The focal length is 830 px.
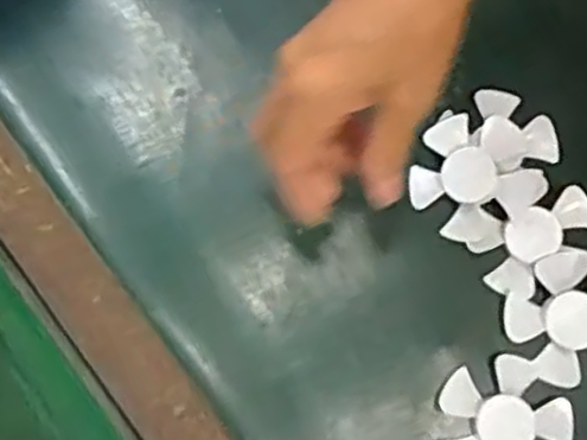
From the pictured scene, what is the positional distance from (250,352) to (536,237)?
172mm

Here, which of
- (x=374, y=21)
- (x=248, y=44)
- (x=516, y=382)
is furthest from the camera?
(x=248, y=44)

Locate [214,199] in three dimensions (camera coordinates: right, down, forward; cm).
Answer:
(-4.7, -1.2, 49.5)

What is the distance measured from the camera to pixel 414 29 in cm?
33.5

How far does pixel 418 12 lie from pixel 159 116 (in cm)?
21.4

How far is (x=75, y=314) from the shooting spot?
463mm

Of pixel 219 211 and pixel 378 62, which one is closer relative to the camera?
pixel 378 62

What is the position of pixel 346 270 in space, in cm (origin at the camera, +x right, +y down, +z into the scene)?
(3.1, 2.9, 48.0)

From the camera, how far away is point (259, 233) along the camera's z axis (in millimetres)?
490

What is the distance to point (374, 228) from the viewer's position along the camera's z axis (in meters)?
0.485

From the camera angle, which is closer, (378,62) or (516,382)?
(378,62)

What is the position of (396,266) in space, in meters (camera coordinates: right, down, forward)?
(0.059, 0.027, 0.478)

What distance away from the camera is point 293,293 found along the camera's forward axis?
1.569 ft

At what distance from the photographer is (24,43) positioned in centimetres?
50.1

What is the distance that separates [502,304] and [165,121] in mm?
223

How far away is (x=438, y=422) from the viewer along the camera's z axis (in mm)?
452

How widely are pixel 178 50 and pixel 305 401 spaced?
0.726 feet

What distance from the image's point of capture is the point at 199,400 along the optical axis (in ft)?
1.505

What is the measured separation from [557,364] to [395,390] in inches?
3.53

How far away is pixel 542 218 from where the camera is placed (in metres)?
0.461

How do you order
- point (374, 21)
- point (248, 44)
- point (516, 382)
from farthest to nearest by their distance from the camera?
1. point (248, 44)
2. point (516, 382)
3. point (374, 21)

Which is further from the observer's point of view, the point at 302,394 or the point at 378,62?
the point at 302,394

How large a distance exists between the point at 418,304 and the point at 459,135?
9.9 cm
